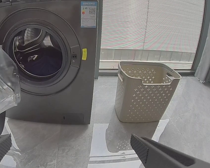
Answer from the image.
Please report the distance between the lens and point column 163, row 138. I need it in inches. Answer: approximately 31.7 in
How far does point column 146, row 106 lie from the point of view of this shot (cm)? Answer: approximately 83.4 cm
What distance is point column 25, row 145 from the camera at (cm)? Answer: approximately 60.2 cm
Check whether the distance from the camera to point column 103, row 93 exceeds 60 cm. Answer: yes
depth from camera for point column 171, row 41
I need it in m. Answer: approximately 1.488 m
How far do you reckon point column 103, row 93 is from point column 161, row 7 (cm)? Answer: approximately 107.7 cm
